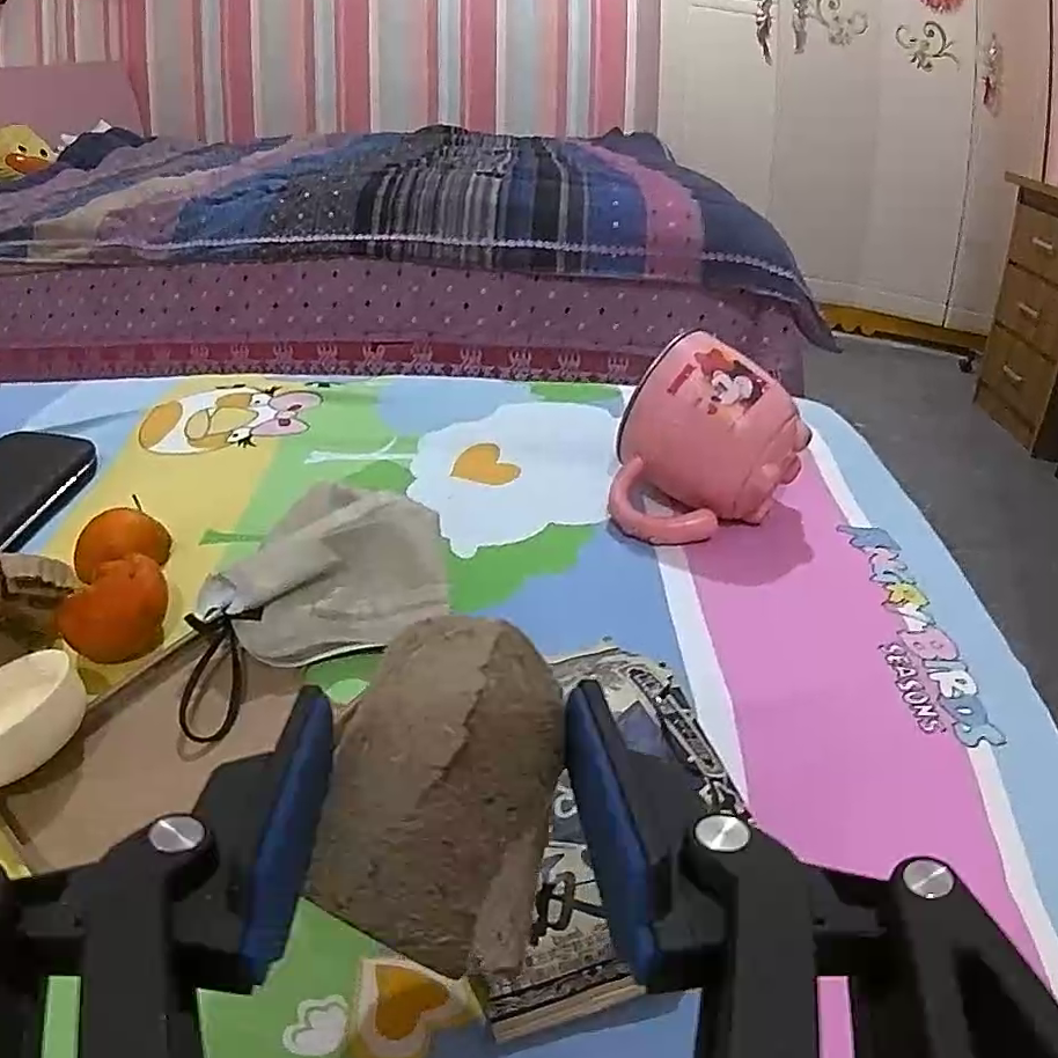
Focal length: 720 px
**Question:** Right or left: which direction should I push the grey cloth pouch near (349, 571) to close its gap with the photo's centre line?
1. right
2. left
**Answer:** 1.

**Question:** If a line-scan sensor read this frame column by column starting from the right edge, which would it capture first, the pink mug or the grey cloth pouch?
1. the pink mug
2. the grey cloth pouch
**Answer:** 1.

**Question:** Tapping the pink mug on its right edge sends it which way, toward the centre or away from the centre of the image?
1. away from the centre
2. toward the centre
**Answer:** 2.

